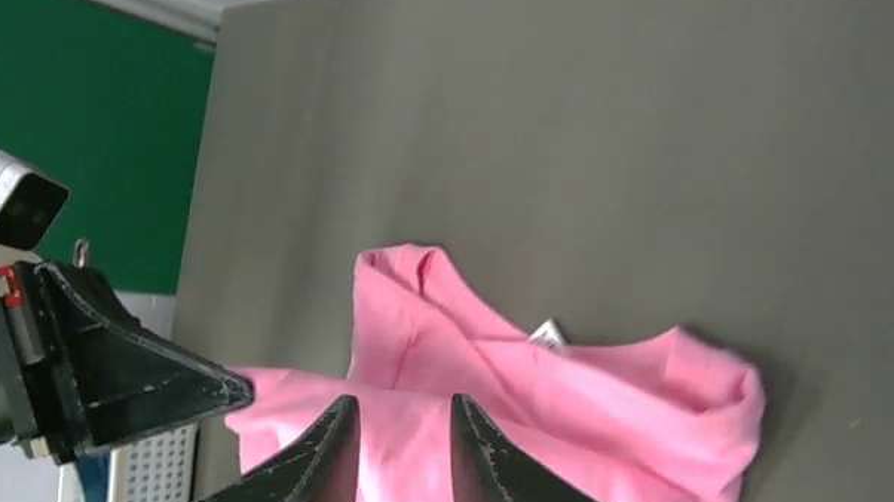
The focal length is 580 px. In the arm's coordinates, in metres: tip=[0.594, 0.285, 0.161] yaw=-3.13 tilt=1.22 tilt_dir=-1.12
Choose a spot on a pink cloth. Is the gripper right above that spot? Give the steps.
Pink cloth: pixel (648, 425)
Going straight down, the gripper lands at: (621, 408)
Gap right in the image ≈ 0.010 m
Gap up in the image ≈ -0.007 m
Image right, in the arm's axes = (cos(yaw), sin(yaw)) = (cos(-3.13), sin(-3.13)) = (-1.000, -0.012)
Image up, in the arm's axes = (-sin(yaw), cos(yaw)) = (0.012, -1.000)
Move = gap right × image right + gap up × image up = 0.010 × (-1.000, -0.012) + (-0.007) × (0.012, -1.000) = (-0.010, 0.007) m
Goal = tip + move = (0.594, 0.285) + (-0.010, 0.007) = (0.584, 0.292) m
Distance to move = √((-0.010)² + 0.007²) = 0.012 m
Lined up (within 0.02 m)? 0.012 < 0.02, so yes
